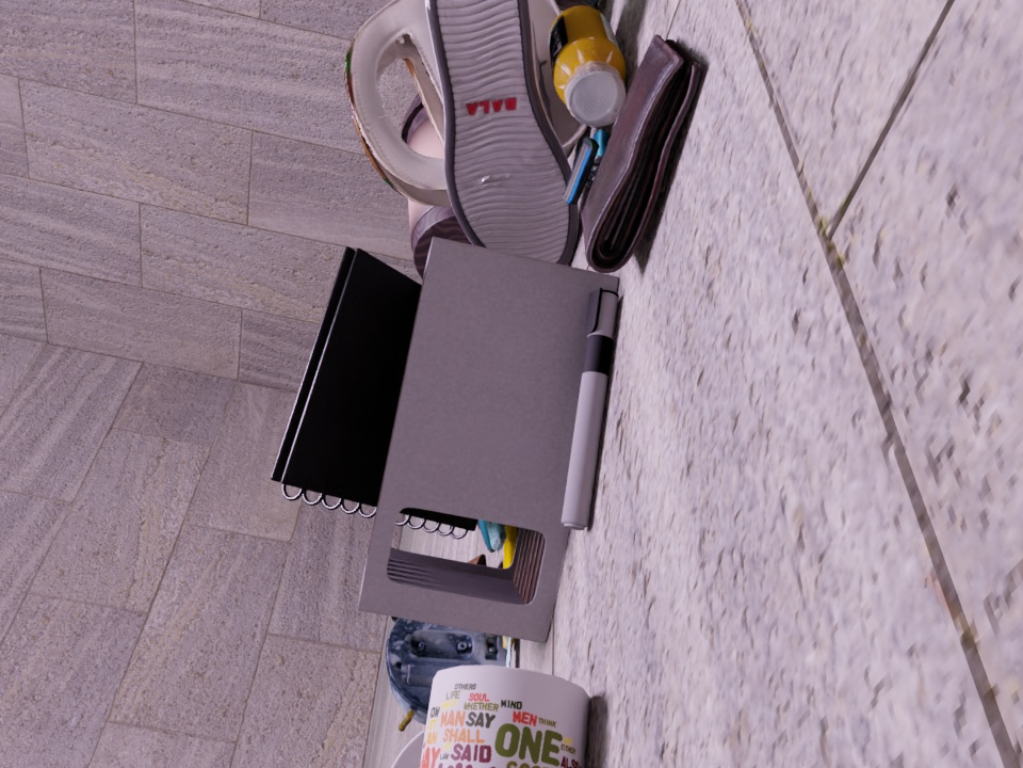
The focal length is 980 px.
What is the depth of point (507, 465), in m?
0.582
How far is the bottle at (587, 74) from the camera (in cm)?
72.6
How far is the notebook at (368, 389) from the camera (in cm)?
72.5
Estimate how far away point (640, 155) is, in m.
0.535
